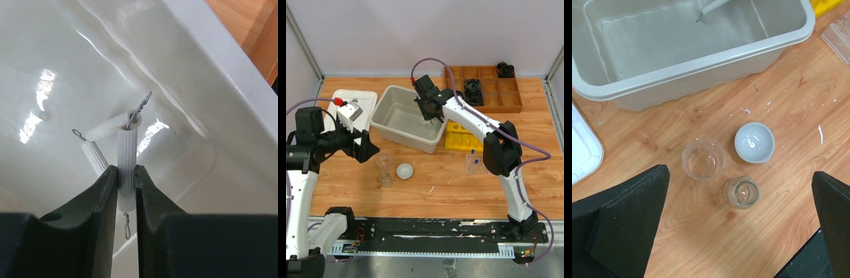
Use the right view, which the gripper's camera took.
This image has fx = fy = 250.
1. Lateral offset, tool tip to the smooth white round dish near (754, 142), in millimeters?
20 to the right
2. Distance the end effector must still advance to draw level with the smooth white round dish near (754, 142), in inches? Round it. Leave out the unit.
7
